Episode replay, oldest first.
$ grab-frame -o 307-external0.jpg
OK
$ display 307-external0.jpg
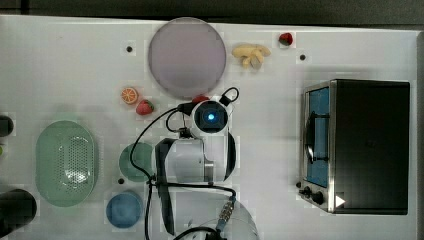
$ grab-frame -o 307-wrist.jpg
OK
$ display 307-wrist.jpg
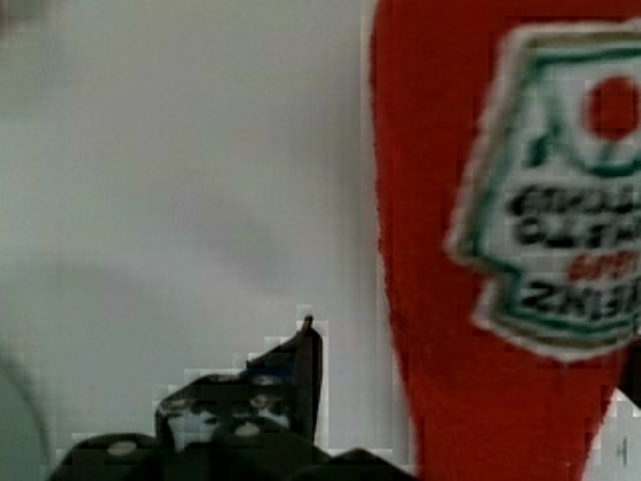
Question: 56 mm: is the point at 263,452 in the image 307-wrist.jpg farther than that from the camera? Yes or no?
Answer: yes

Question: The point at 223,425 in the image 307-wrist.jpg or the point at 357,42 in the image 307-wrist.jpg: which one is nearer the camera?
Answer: point at 223,425 in the image 307-wrist.jpg

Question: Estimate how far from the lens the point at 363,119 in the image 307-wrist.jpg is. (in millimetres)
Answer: 199

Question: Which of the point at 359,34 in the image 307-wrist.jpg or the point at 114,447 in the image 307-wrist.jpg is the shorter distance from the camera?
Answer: point at 114,447 in the image 307-wrist.jpg

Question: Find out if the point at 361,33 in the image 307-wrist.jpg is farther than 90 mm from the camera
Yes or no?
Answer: yes

